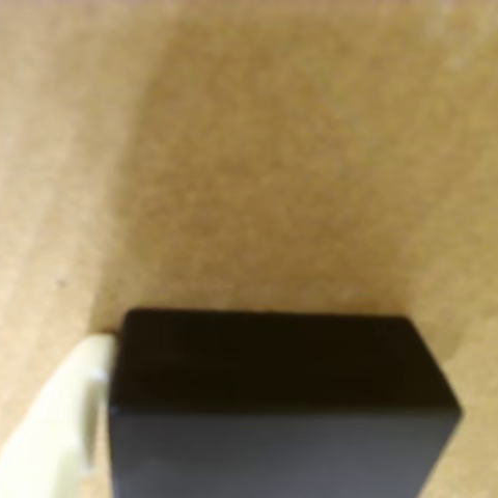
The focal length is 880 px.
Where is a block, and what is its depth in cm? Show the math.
Pixel: (281, 398)
Opposite edges: (110, 403), (458, 403)
Apparent size = 458 - 110 = 348 px
True size ≈ 3.9 cm
Depth = focal length × true size / apparent size = 880 × 3.9 / 348 = 9.9 cm
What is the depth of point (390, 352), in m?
0.11
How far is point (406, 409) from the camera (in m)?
0.10
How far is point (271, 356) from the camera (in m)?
0.10
